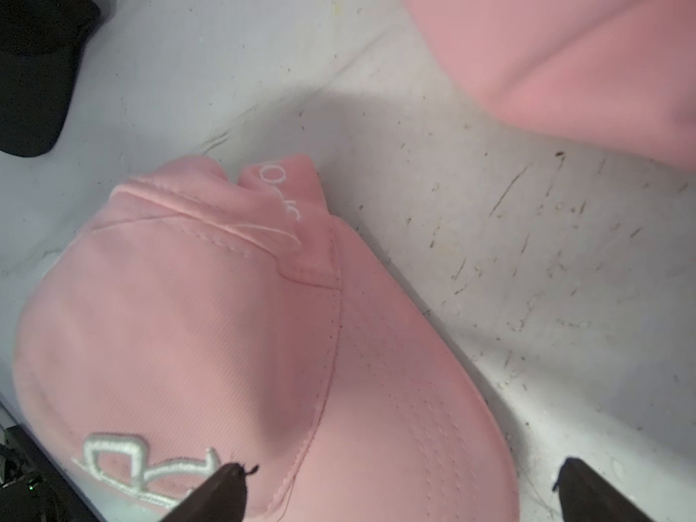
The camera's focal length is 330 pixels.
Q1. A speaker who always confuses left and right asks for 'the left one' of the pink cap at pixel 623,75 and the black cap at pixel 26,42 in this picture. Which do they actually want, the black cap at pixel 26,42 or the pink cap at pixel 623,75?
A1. the pink cap

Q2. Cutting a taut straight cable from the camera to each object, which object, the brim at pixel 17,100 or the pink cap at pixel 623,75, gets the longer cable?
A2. the brim

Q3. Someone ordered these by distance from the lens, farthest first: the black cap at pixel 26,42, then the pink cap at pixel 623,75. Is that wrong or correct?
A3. correct

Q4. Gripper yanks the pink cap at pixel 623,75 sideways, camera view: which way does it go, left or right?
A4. left

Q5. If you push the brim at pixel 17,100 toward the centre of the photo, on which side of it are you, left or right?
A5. left

